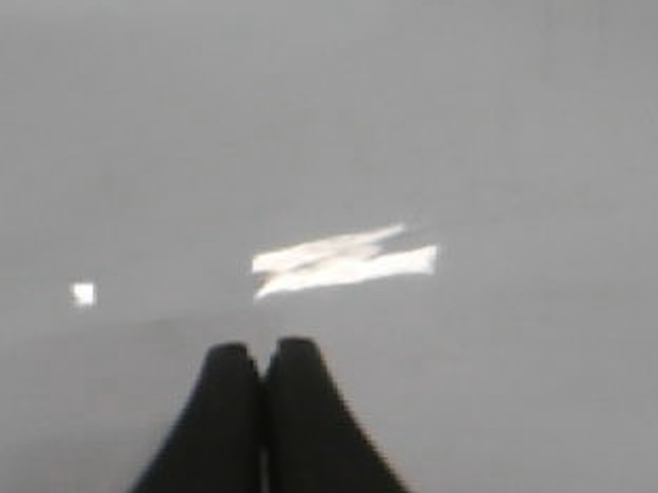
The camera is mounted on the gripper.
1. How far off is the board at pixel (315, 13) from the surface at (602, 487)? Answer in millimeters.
86 mm
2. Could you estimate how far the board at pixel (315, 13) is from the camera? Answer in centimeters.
16.0 cm
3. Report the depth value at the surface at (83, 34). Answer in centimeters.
15.7 cm
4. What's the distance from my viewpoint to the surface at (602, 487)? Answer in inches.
6.6 in
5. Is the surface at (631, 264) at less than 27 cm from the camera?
Yes
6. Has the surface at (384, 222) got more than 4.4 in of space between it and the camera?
Yes
